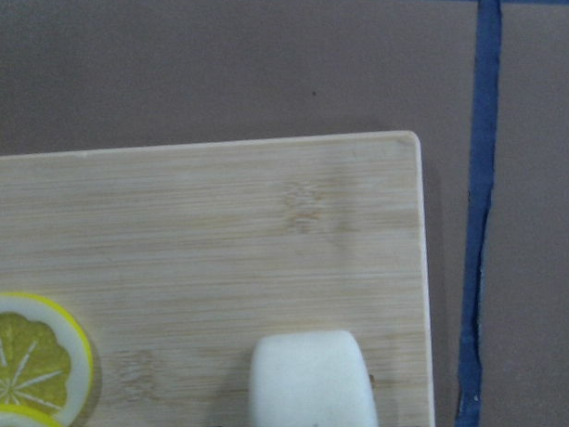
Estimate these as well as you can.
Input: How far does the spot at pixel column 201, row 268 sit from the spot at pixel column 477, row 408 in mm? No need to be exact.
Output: 119
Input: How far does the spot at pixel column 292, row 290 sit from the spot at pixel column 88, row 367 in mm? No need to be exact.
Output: 77
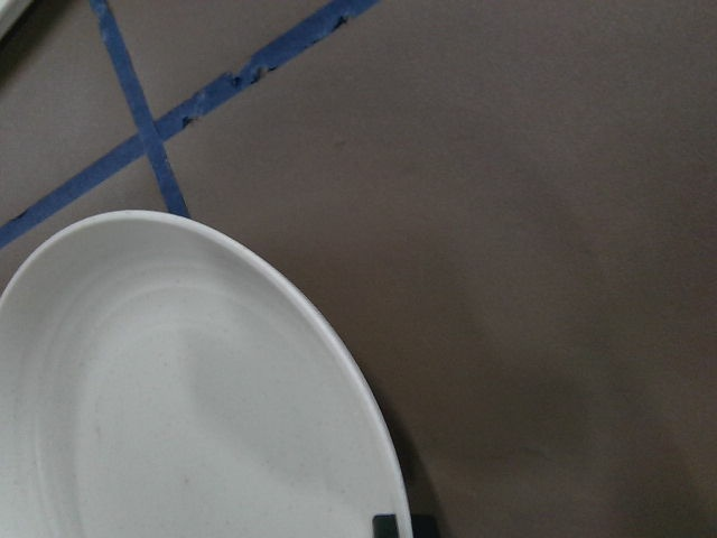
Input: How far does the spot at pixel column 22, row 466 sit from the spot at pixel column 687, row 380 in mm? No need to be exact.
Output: 271
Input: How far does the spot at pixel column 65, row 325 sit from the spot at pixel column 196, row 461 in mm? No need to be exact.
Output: 83
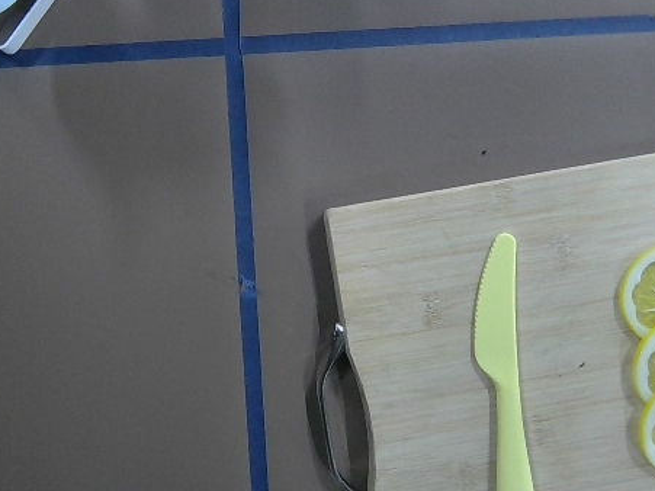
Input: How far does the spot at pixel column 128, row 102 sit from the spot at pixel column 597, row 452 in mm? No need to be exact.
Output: 320
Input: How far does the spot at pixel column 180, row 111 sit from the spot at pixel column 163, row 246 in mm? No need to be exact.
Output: 75
